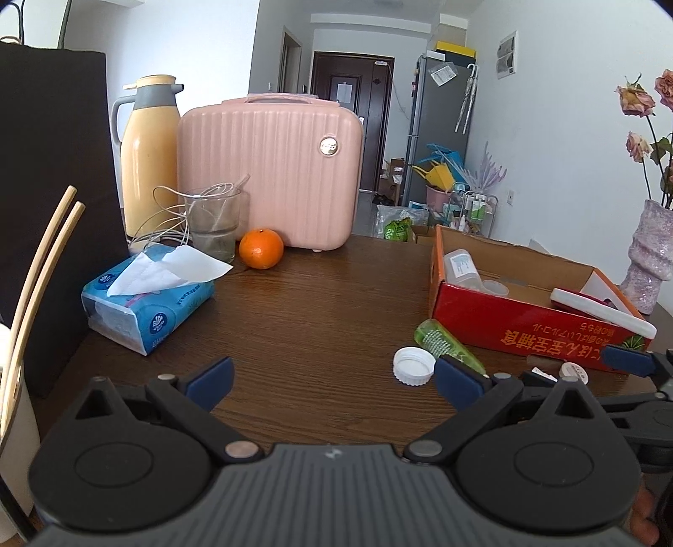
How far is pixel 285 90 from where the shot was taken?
341.2 cm

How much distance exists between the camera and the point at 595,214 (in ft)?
2.863

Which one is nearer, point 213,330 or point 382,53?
point 213,330

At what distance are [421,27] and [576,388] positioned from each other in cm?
481.1

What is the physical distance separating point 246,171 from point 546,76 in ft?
5.619

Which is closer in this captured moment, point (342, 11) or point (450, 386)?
point (450, 386)

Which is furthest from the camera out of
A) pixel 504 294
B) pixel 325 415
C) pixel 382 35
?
pixel 382 35

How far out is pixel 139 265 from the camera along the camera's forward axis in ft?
0.768

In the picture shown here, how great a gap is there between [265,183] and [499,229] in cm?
179.0

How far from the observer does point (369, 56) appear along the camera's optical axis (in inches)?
144.43

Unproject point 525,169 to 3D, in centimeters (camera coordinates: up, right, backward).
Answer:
(63.9, 109.4, -148.9)

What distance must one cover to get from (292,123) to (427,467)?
447 millimetres

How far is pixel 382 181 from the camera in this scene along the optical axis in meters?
4.307

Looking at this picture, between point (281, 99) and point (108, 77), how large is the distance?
133.92 inches

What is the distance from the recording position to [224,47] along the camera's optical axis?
202.8 centimetres

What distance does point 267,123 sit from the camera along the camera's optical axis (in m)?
0.409

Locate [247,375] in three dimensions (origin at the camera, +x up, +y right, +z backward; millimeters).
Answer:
(-84, -78, -264)

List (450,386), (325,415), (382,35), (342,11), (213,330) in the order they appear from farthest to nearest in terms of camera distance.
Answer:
(382,35)
(342,11)
(213,330)
(325,415)
(450,386)

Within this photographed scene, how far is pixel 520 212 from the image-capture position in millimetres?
1533

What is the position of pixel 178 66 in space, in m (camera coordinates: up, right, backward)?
(1.949, -1.425, -2.115)

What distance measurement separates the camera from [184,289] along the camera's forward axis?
1.007ft

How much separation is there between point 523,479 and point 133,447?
80 millimetres

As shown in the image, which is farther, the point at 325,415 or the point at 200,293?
the point at 200,293
